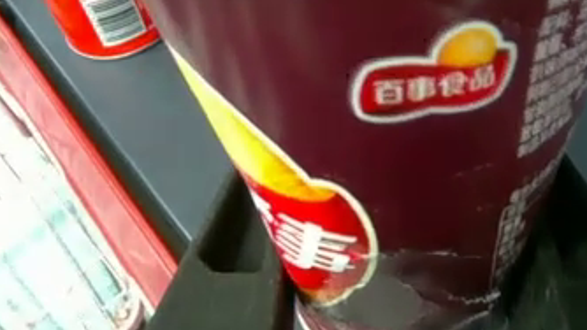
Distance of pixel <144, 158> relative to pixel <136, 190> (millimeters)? 17 millimeters.
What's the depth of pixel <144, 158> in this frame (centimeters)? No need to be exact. 29 centimeters.
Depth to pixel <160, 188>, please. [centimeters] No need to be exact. 28 centimeters.
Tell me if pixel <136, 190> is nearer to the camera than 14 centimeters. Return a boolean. False
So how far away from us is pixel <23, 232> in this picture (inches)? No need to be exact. 55 inches.
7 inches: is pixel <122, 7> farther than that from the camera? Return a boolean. True
